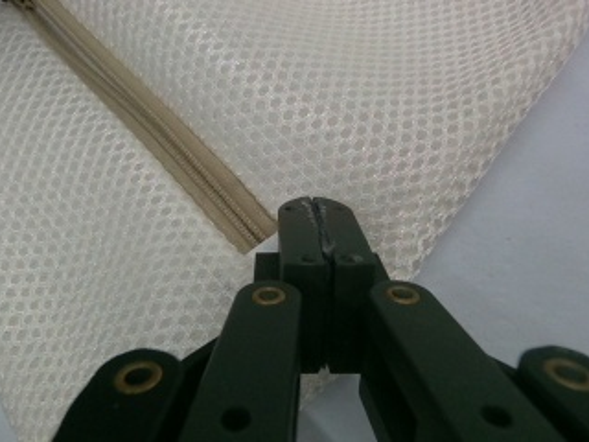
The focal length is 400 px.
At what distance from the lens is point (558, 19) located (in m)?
0.122

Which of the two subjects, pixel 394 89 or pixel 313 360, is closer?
pixel 313 360

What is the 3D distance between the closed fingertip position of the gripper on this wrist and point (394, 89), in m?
0.051

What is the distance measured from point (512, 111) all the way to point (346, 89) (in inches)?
1.94

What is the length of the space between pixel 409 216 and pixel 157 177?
64 millimetres

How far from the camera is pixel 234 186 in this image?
0.103 m

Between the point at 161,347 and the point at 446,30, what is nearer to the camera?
the point at 161,347

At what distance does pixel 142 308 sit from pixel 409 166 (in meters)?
0.071

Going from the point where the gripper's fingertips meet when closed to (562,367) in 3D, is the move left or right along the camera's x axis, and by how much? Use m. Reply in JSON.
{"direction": "right", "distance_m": 0.030}

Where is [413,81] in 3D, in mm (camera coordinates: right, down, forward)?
(34, -40, 117)

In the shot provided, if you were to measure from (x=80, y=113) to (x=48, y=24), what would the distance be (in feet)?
0.140

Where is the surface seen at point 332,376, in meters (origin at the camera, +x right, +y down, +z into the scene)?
(0.009, 0.036, 0.093)

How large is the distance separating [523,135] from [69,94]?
14.1 centimetres

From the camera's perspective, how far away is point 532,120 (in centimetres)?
12.8

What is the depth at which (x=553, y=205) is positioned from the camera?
0.116 meters

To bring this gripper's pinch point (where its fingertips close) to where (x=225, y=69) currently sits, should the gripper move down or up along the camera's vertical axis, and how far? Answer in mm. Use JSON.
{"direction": "up", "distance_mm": 49}

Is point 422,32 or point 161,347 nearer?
point 161,347

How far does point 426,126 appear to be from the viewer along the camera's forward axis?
111 mm

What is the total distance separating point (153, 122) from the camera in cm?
11.3

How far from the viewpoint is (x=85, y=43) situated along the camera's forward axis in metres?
0.125

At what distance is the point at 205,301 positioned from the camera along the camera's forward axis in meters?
0.090

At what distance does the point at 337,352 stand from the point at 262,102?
68 mm

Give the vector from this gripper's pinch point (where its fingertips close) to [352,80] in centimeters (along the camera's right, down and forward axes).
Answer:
(0.9, -4.6, 0.1)

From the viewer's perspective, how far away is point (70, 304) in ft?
0.312

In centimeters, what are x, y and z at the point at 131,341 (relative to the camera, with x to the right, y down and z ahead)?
(-3.7, 2.7, 8.9)
